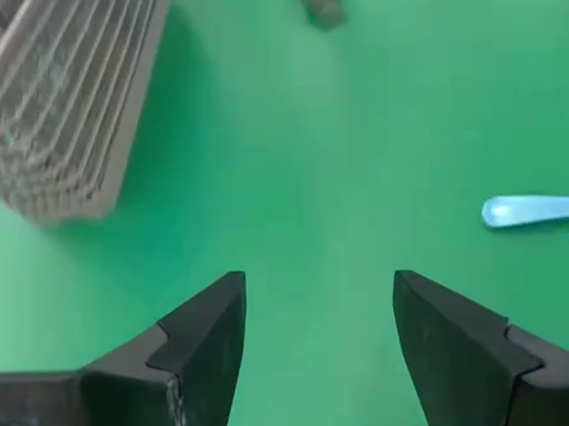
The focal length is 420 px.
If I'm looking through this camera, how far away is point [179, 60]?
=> 420 millimetres, roughly.
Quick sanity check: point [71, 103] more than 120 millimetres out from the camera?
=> yep
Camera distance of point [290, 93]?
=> Somewhere near 352 millimetres.
